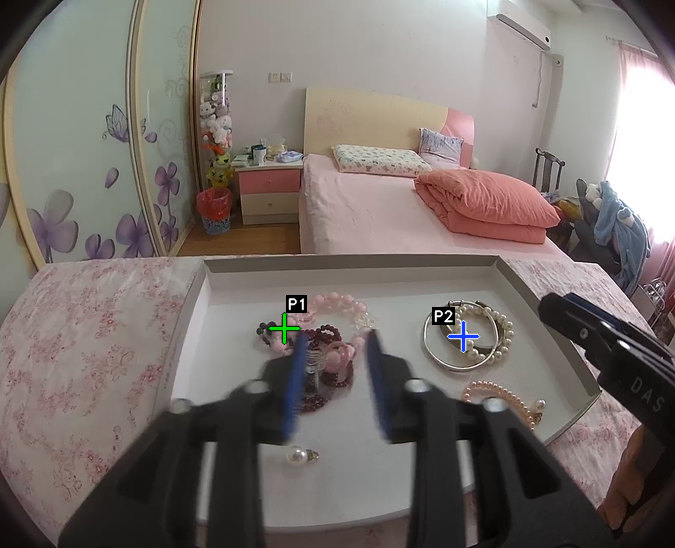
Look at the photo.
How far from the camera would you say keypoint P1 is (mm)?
186

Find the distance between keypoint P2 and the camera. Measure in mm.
189

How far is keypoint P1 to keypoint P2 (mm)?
141

